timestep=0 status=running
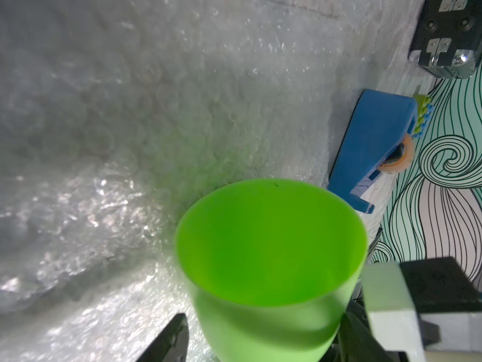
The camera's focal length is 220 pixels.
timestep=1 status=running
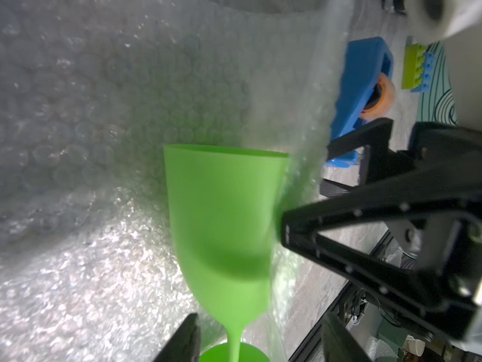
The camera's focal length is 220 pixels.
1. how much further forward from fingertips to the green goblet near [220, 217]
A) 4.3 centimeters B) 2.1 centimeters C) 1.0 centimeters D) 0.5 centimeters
B)
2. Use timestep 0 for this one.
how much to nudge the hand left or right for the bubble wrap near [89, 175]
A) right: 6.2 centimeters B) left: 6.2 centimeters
B)
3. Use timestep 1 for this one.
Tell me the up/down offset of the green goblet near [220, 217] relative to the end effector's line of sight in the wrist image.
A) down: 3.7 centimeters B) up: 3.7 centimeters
B)
